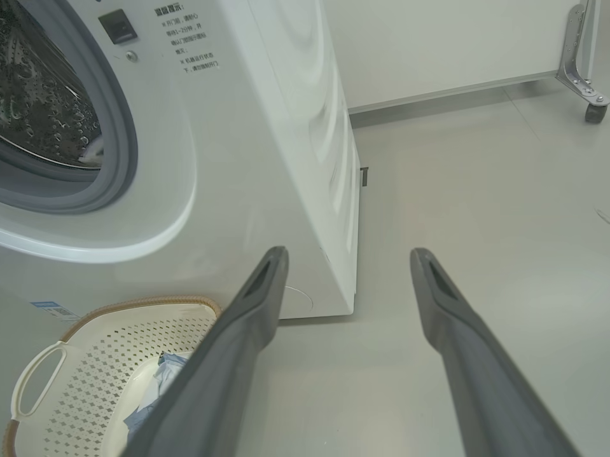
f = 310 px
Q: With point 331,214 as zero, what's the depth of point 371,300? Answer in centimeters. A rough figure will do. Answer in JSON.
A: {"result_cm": 10}
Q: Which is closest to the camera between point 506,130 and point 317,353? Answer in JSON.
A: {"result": "point 317,353"}
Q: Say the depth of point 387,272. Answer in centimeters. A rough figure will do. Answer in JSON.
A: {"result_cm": 56}
